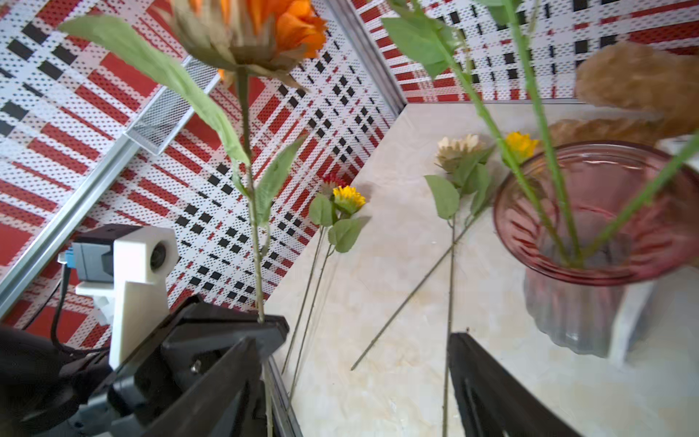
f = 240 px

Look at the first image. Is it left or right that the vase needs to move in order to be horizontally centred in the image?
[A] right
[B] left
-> B
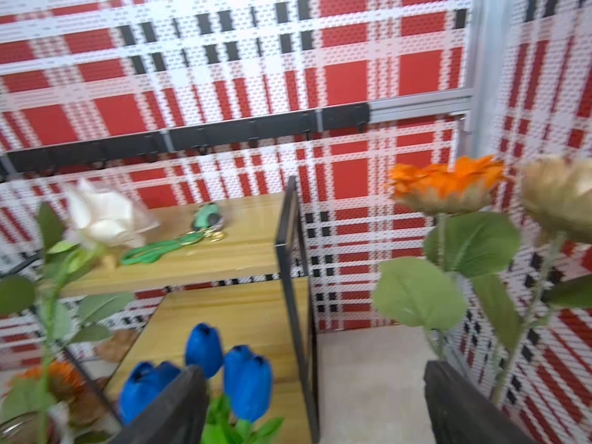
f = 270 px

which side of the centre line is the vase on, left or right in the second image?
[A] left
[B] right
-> A
